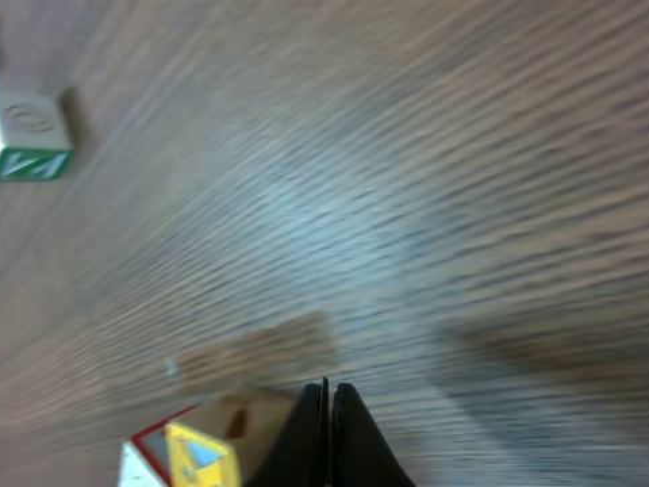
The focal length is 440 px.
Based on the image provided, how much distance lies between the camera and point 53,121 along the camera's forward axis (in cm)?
20.5

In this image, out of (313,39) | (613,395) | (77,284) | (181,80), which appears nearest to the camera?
(613,395)

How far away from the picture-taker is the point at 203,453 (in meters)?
0.121

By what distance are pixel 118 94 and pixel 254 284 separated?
0.103 m

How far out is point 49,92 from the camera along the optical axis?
0.218 meters

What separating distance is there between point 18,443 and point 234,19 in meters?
0.342

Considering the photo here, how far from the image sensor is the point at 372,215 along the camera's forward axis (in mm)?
114

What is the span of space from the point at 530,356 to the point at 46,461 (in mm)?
321

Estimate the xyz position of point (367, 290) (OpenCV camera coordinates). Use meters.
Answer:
(0.012, 0.013, 0.118)

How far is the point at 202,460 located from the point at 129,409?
0.349 feet

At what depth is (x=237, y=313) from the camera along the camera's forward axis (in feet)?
0.497

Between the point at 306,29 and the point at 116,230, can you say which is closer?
the point at 306,29

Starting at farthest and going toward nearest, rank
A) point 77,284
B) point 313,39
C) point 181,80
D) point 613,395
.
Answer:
point 77,284, point 181,80, point 313,39, point 613,395

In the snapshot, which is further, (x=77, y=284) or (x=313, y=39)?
(x=77, y=284)

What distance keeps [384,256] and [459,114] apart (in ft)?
0.127

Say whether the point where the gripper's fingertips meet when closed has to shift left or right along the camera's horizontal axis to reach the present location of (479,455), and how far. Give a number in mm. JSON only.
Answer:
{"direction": "right", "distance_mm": 36}

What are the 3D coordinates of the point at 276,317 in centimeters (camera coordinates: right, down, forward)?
(-1.5, 2.3, 14.0)

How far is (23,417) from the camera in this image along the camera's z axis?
0.305m

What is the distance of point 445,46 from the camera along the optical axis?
0.097 metres

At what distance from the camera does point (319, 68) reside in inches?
4.65

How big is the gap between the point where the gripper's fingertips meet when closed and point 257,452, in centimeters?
3.9

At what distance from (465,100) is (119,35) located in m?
0.146

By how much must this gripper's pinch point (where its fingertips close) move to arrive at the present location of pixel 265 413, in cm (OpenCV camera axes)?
(-1.9, 1.6, 3.7)

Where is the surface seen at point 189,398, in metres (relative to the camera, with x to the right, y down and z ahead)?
(-0.054, 0.062, 0.176)

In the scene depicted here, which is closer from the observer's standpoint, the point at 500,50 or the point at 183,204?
the point at 500,50

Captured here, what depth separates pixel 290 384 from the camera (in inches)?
5.53

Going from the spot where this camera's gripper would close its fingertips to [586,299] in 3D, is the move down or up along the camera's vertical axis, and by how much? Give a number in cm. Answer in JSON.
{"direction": "up", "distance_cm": 2.3}
